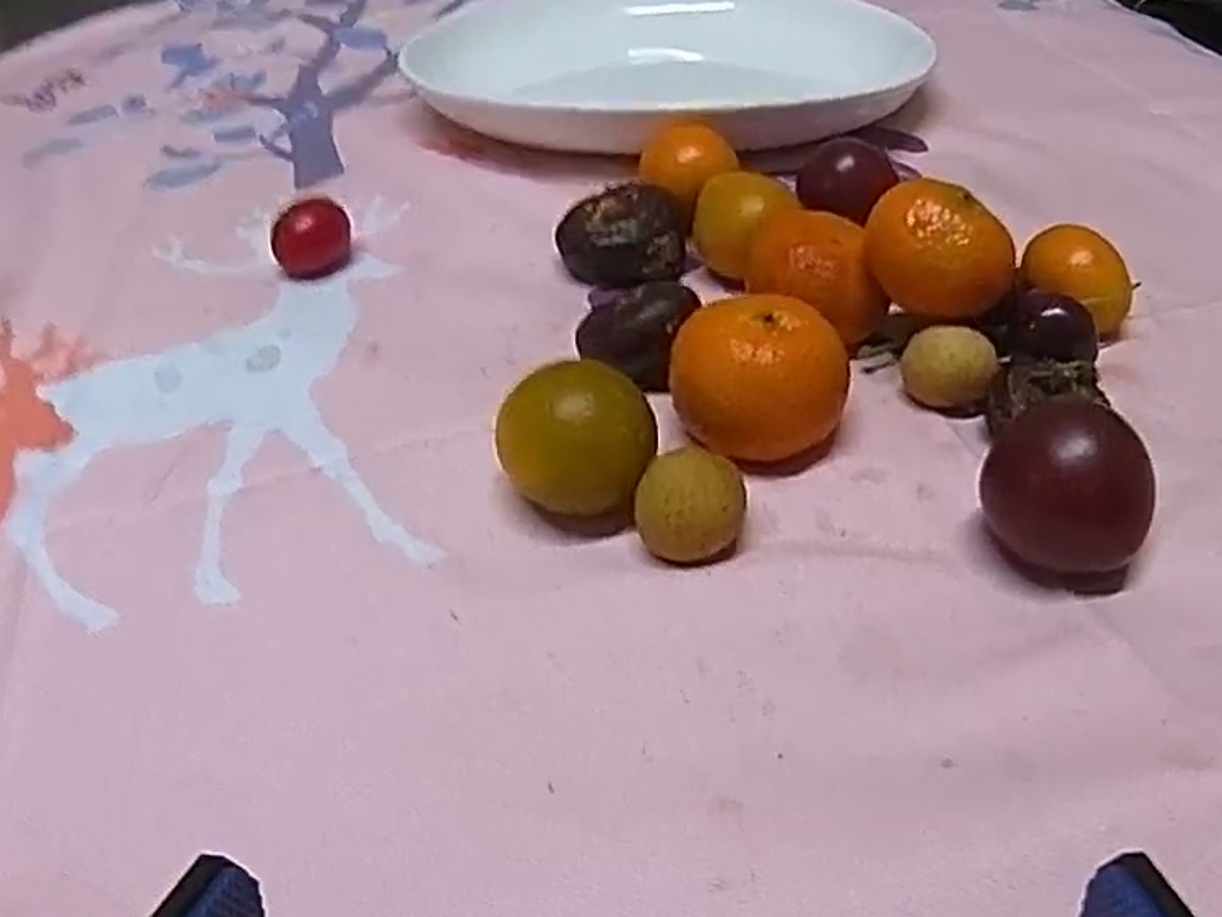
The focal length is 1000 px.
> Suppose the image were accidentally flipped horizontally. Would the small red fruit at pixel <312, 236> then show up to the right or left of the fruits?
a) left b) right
b)
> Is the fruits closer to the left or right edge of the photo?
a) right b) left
a)
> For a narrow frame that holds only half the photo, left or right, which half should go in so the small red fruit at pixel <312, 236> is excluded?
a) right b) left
a)
